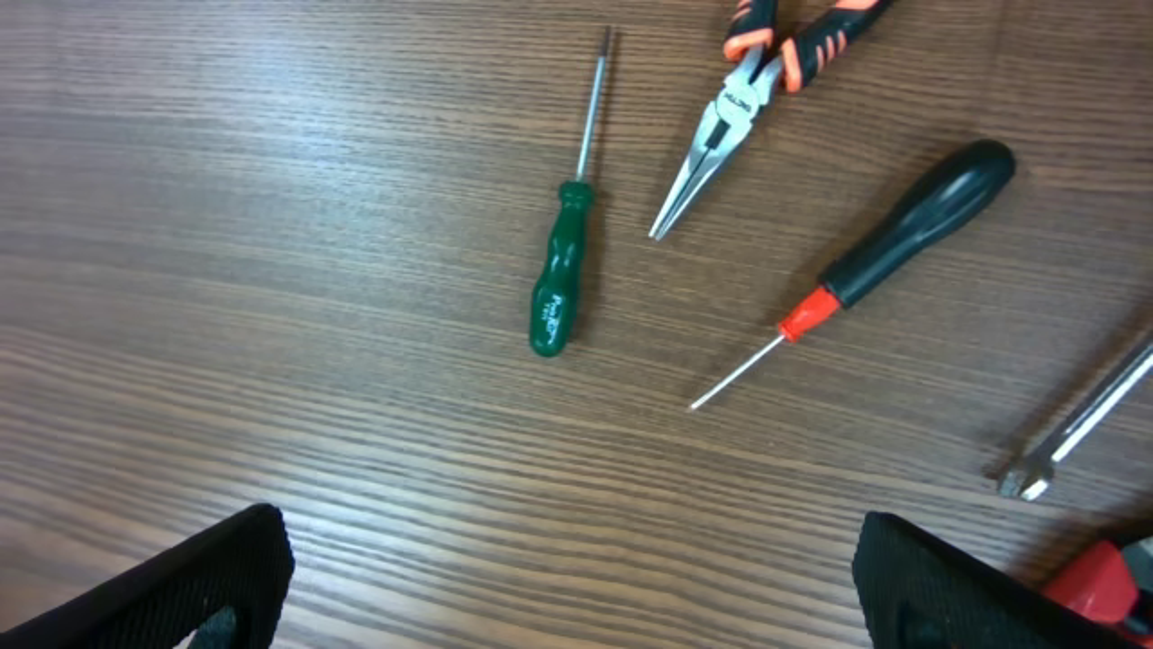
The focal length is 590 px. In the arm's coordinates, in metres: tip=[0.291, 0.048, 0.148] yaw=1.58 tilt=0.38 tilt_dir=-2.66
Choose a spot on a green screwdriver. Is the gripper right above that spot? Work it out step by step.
Green screwdriver: at (559, 285)
Spot straight below the gripper: (639, 370)
Gap right in the picture: about -0.032 m
Gap up in the picture: about 0.037 m
Picture right, in the arm's axes = (cos(yaw), sin(yaw)) = (cos(1.58), sin(1.58)) = (-0.009, 1.000)
Picture up, in the arm's axes = (-sin(yaw), cos(yaw)) = (-1.000, -0.009)
Move = gap right * picture right + gap up * picture up = -0.032 * (-0.009, 1.000) + 0.037 * (-1.000, -0.009) = (-0.037, -0.032) m
New position = tip + move = (0.291, 0.048) + (-0.037, -0.032) = (0.254, 0.016) m
Distance to move = sqrt((-0.037)^2 + (-0.032)^2) = 0.049 m
Lined up (within 0.02 m)? 0.049 >= 0.02, so no
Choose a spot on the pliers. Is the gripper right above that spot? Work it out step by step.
Pliers: at (806, 51)
Spot straight below the gripper: (639, 370)
Gap right in the picture: about 0.061 m
Gap up in the picture: about 0.124 m
Picture right, in the arm's axes = (cos(yaw), sin(yaw)) = (cos(1.58), sin(1.58)) = (-0.009, 1.000)
Picture up, in the arm's axes = (-sin(yaw), cos(yaw)) = (-1.000, -0.009)
Move = gap right * picture right + gap up * picture up = 0.061 * (-0.009, 1.000) + 0.124 * (-1.000, -0.009) = (-0.125, 0.060) m
New position = tip + move = (0.291, 0.048) + (-0.125, 0.060) = (0.166, 0.108) m
Distance to move = sqrt((-0.125)^2 + 0.060^2) = 0.139 m
Lined up (within 0.02 m)? 0.139 >= 0.02, so no
